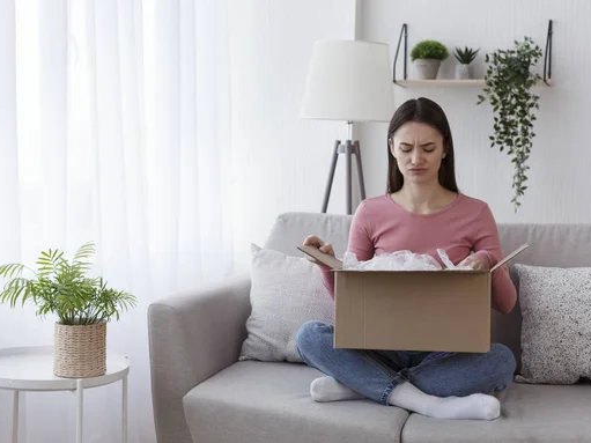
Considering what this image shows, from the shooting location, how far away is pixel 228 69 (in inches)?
145

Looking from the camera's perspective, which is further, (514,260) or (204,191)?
(204,191)

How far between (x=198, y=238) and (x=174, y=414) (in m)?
1.19

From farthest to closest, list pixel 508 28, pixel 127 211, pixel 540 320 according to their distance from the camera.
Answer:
1. pixel 508 28
2. pixel 127 211
3. pixel 540 320

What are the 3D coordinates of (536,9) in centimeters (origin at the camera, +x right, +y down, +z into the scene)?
(92, -81, 346)

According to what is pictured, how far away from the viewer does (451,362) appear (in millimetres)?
2130

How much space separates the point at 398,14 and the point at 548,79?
0.65 metres

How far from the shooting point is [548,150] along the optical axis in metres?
3.50

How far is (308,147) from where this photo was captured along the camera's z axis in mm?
3725

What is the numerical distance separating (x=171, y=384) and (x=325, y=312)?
481 millimetres

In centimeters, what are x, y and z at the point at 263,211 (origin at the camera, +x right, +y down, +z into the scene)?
(-14, -4, 378)

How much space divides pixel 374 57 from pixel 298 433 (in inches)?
59.2

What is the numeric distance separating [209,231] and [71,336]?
146 cm

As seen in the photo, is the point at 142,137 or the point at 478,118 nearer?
the point at 142,137

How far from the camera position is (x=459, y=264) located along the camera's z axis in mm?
2157

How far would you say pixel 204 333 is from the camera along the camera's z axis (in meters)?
2.38

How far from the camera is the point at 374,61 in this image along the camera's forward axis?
10.2 ft

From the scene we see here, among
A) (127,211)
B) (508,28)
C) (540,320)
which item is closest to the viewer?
(540,320)

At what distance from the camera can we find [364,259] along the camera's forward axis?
2.45 metres

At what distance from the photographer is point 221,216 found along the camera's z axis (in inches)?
143

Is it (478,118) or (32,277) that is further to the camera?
(478,118)

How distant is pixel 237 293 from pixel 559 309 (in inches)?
35.2

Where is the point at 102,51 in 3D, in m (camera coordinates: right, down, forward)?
(-0.59, -0.52, 2.77)
